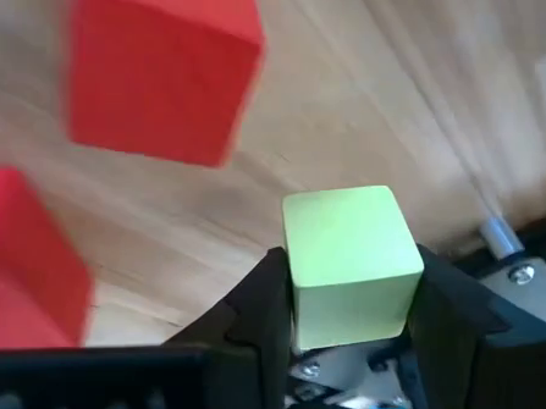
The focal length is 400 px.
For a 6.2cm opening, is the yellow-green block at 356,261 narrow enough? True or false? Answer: true
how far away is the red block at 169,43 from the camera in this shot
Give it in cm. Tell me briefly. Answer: The distance from the camera to the red block at 169,43 is 6.5cm.
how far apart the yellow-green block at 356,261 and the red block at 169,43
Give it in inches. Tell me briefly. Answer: The Euclidean distance from the yellow-green block at 356,261 to the red block at 169,43 measures 2.2in.
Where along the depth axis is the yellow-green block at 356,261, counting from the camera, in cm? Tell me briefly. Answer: From where the picture was taken, the yellow-green block at 356,261 is about 8.5cm away.
